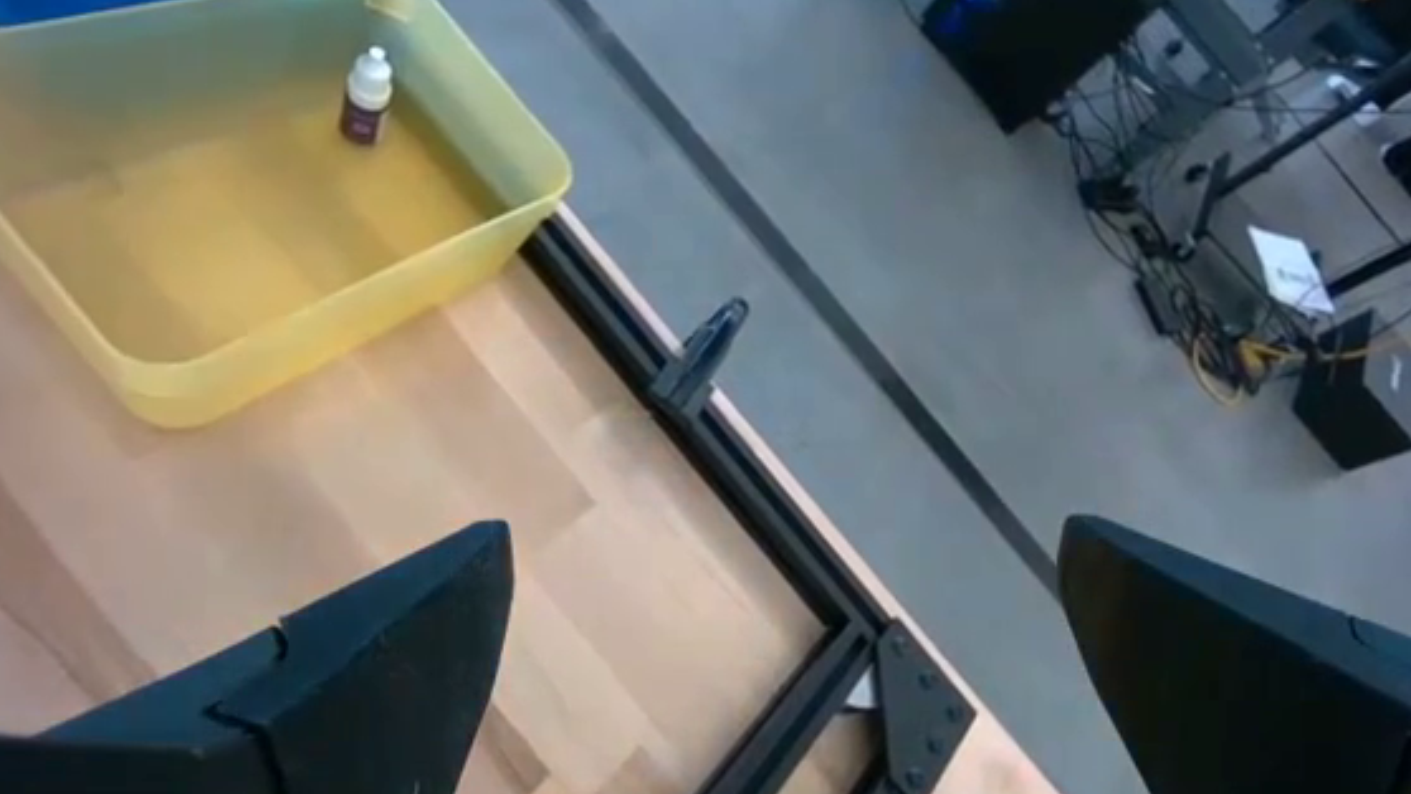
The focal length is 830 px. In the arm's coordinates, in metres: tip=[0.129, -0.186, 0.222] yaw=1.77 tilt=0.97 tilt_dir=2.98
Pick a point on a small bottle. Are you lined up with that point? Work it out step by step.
Small bottle: at (372, 94)
Going straight down, the gripper lands at: (457, 771)
Gap right in the image ≈ -0.087 m
Gap up in the image ≈ 0.259 m
Image right, in the arm's axes = (cos(yaw), sin(yaw)) = (cos(1.77), sin(1.77)) = (-0.198, 0.980)
Image up, in the arm's axes = (-sin(yaw), cos(yaw)) = (-0.980, -0.198)
Move = gap right × image right + gap up × image up = -0.087 × (-0.198, 0.980) + 0.259 × (-0.980, -0.198) = (-0.237, -0.137) m
Goal = tip + move = (0.129, -0.186) + (-0.237, -0.137) = (-0.108, -0.323) m
Distance to move = √((-0.237)² + (-0.137)²) = 0.274 m
Lined up (within 0.02 m)? 0.274 ≥ 0.02, so no
